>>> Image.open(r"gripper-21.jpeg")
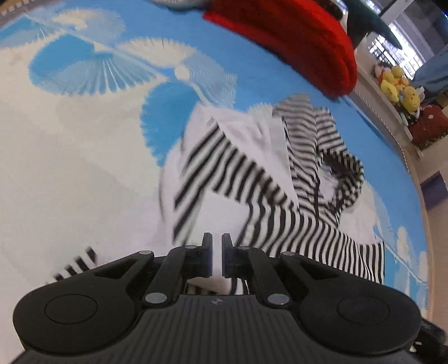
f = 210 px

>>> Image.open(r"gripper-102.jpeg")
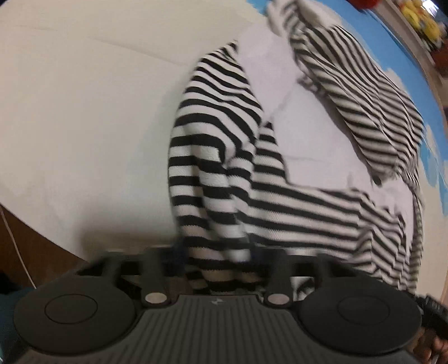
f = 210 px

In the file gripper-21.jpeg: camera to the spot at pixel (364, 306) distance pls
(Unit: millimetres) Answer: Relative to the camera, the spot at pixel (364, 306) sits at a depth of 47mm.
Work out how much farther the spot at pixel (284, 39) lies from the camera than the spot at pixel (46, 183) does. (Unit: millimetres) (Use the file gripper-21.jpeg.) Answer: The distance from the camera to the spot at pixel (284, 39) exceeds that to the spot at pixel (46, 183) by 354mm.
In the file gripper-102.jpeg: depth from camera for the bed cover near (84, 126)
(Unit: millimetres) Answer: Seen from the camera, the bed cover near (84, 126) lies at a depth of 156mm.
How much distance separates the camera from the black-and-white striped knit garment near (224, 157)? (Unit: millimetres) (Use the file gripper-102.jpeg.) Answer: The estimated depth of the black-and-white striped knit garment near (224, 157) from the camera is 148mm.
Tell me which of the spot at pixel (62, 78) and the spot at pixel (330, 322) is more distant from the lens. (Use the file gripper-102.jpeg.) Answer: Seen from the camera, of the spot at pixel (62, 78) and the spot at pixel (330, 322) the further one is the spot at pixel (62, 78).
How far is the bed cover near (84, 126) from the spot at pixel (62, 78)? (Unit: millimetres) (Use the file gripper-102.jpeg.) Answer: From the bed cover near (84, 126) to the spot at pixel (62, 78) it is 73mm.
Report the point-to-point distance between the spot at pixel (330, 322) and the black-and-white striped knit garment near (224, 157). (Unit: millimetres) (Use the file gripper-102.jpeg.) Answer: The straight-line distance between the spot at pixel (330, 322) and the black-and-white striped knit garment near (224, 157) is 123mm.
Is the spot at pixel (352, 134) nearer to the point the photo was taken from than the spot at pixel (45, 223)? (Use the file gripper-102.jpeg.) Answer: no
